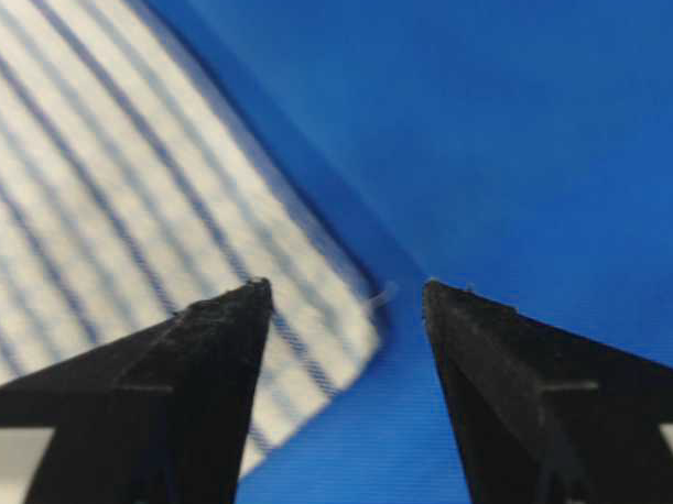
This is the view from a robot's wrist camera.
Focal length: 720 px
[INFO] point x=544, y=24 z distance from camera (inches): 10.6
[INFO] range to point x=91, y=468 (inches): 3.0
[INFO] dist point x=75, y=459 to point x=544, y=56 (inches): 9.3
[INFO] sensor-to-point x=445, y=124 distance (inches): 10.3
